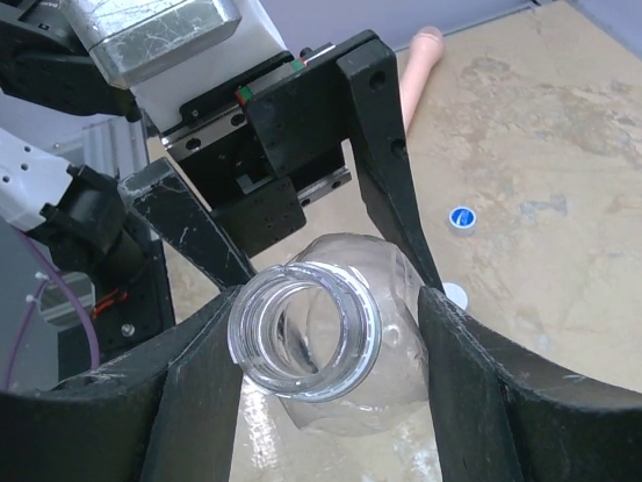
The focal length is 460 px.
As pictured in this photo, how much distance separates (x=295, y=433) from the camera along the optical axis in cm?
42.5

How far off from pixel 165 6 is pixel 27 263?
0.575m

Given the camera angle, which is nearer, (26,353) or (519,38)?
(26,353)

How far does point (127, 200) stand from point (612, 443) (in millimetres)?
159

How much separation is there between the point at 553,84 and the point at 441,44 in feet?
0.547

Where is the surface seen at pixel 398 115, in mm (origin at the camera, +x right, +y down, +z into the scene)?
(32, -52, 188)

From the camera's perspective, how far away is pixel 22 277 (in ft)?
1.884

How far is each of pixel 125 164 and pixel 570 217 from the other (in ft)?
1.925

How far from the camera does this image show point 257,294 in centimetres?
12.6

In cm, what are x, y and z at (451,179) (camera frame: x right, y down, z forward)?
(16.1, -7.6, 55.8)

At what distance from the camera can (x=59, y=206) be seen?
1.383ft

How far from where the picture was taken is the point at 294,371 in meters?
0.121

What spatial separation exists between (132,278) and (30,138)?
1.141 feet

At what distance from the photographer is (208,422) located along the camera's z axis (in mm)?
98

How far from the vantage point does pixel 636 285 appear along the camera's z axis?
448 millimetres

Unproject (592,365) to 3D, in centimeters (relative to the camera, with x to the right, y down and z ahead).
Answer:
(25.4, 11.6, 41.3)

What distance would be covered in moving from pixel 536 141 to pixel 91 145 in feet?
2.075

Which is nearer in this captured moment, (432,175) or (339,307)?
(339,307)

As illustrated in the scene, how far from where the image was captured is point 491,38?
2.281 ft

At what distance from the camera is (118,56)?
4.91 inches

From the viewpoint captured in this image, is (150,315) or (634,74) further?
(634,74)

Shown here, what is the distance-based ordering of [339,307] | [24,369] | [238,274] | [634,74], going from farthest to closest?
[634,74]
[24,369]
[238,274]
[339,307]

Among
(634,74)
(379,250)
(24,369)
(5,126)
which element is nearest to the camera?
(379,250)
